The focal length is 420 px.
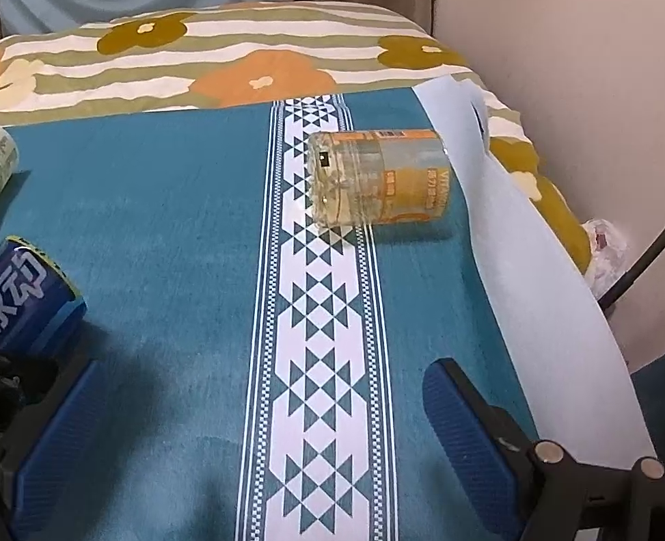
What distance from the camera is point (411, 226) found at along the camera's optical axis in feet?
0.92

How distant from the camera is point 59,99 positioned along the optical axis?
724 mm

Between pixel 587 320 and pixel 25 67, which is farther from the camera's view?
pixel 25 67

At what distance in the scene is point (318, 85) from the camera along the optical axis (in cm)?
75.7

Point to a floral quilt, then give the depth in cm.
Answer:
(192, 57), 82.4 cm

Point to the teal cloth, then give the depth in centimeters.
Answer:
[158, 262], 24.7 centimeters

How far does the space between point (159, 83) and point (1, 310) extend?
756 mm

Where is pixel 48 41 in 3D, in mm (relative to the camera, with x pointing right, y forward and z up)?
(-803, 882, 673)

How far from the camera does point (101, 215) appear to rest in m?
0.27

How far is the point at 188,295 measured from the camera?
234 millimetres

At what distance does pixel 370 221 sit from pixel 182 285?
0.12 metres

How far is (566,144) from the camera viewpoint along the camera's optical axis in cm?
75.2

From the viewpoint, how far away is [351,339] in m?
0.22

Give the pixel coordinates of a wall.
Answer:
[602, 22]

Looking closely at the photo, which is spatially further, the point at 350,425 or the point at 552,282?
the point at 350,425

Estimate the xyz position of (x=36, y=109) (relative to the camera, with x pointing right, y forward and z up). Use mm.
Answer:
(-635, 703, 353)

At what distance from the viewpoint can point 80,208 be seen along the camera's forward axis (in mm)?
272

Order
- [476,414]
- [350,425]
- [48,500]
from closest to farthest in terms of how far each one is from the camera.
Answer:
1. [48,500]
2. [476,414]
3. [350,425]

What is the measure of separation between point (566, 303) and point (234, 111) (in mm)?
321

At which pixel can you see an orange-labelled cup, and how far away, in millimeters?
(380, 183), 236 millimeters

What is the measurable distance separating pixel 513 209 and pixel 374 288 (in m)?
0.09
